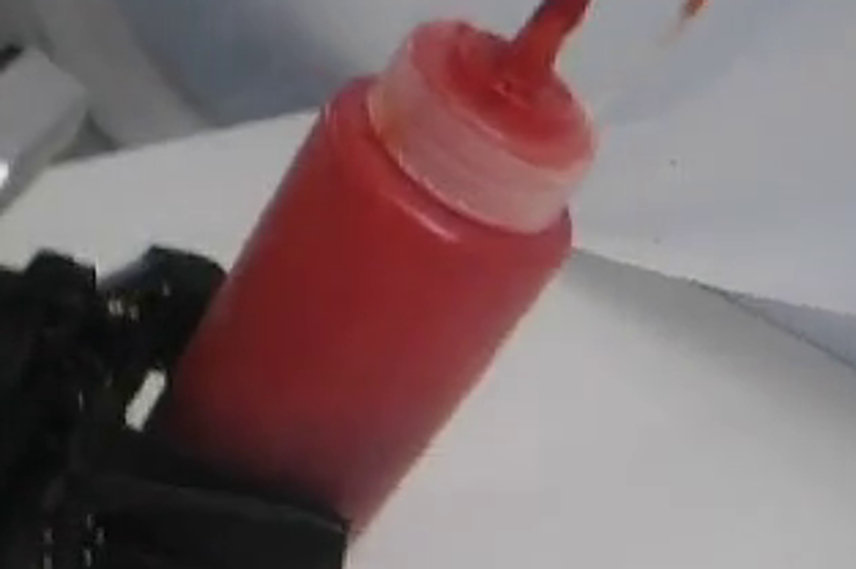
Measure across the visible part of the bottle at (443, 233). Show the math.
True span: about 6.4 cm
Endpoints: (301, 148), (538, 290)
Apparent span = sqrt((538 - 301)^2 + (290 - 148)^2) = 276 px
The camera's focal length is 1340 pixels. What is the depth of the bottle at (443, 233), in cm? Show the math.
Depth = focal length * true span / apparent span = 1340 * 6.4 / 276 = 31.1 cm
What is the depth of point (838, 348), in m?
0.718
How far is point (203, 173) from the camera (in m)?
0.891
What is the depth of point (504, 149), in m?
0.283
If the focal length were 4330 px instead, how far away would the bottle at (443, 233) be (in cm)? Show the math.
Depth = focal length * true span / apparent span = 4330 * 6.4 / 276 = 100.4 cm
